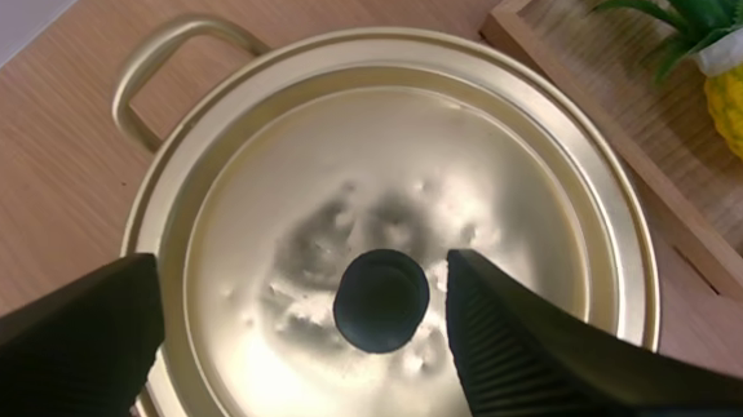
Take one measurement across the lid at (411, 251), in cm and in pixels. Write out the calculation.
True size ≈ 16.5 cm
Endpoints: (125, 251), (651, 251)
Size in pixels = 651 - 125 = 526 px
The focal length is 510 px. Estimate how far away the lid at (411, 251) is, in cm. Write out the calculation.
Depth = focal length × true size / size in pixels = 510 × 16.5 / 526 = 16.0 cm
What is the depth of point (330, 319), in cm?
15.7
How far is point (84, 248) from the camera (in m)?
0.243
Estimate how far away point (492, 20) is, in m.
0.217
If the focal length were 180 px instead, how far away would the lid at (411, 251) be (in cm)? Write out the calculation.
Depth = focal length × true size / size in pixels = 180 × 16.5 / 526 = 5.6 cm
